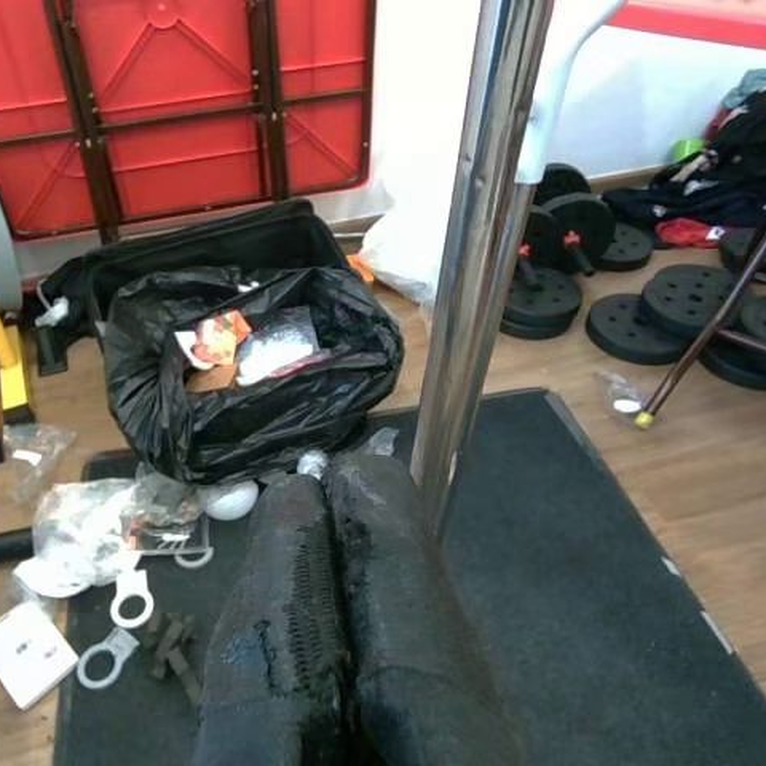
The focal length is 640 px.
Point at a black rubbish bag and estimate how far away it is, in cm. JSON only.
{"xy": [208, 438], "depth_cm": 106.1}
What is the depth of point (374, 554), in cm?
7.2
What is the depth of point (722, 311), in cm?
123.8
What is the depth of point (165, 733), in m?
0.863
